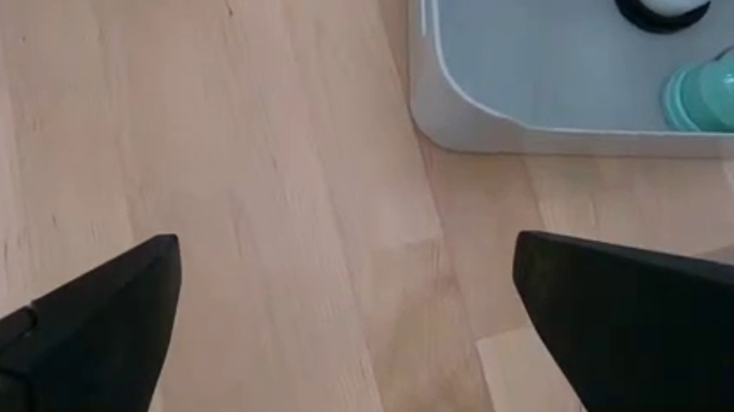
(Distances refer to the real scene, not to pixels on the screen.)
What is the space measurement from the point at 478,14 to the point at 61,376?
267mm

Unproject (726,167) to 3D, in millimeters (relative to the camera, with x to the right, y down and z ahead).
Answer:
(172, -20, 292)

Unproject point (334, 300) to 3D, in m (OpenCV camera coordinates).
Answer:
(-0.015, 0.042, 0.259)

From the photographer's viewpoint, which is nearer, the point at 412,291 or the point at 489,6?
the point at 412,291

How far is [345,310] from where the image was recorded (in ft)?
0.850

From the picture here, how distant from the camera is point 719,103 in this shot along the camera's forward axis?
0.868 feet

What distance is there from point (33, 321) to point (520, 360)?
233mm

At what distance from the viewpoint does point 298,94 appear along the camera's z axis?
270 millimetres

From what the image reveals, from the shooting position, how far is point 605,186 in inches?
11.13

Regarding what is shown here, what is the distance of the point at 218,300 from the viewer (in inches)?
9.93

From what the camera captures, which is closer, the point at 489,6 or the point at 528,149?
the point at 528,149

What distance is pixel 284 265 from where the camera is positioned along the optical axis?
0.258 m

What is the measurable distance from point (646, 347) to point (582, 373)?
17mm

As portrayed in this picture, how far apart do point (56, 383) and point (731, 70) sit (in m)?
0.287

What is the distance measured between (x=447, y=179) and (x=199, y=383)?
146mm

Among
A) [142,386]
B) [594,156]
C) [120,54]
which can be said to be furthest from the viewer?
[594,156]

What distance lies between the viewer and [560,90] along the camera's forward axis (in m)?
0.284

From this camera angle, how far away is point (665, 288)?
7.8 centimetres

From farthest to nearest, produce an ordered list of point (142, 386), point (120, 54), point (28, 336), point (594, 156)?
point (594, 156), point (120, 54), point (142, 386), point (28, 336)

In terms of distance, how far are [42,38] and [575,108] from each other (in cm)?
26.4

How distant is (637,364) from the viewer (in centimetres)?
8.2

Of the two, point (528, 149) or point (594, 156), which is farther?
point (594, 156)

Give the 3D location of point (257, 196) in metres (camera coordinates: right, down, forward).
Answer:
(-0.052, -0.005, 0.261)
